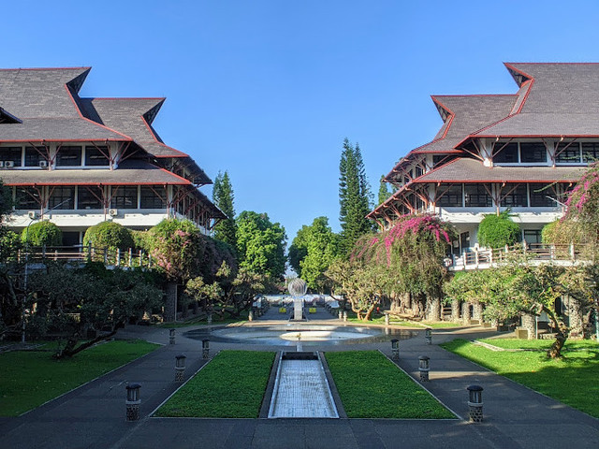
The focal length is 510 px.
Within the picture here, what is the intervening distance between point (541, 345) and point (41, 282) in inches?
755

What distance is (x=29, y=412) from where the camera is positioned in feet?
35.5

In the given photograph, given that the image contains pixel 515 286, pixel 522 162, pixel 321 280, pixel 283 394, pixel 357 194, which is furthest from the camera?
pixel 357 194

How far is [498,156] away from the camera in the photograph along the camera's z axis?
124ft

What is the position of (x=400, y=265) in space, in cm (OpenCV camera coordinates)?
(626, 253, 3175)

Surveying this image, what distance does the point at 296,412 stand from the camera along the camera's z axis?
10.9 m

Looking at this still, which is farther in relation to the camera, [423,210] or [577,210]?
[423,210]

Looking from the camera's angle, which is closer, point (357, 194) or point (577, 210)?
point (577, 210)

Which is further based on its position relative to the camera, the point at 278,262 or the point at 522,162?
the point at 278,262

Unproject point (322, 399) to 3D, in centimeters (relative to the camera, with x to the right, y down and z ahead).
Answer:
(54, 415, 1205)

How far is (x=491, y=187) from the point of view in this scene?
3584cm

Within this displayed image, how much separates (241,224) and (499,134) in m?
39.2

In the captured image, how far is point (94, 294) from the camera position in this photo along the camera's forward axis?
17266 millimetres

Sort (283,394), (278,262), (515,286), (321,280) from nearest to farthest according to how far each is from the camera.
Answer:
(283,394) < (515,286) < (321,280) < (278,262)

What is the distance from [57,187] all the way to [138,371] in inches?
1074

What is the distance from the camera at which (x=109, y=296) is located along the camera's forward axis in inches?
675

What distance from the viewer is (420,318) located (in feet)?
120

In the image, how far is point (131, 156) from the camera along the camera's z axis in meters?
40.7

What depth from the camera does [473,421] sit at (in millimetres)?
10062

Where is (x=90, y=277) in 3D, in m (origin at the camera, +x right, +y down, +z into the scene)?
(-8.15, 2.06, 19.88)

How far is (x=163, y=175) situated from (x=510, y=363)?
90.8 ft

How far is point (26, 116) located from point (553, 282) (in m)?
40.6

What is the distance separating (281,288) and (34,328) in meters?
42.8
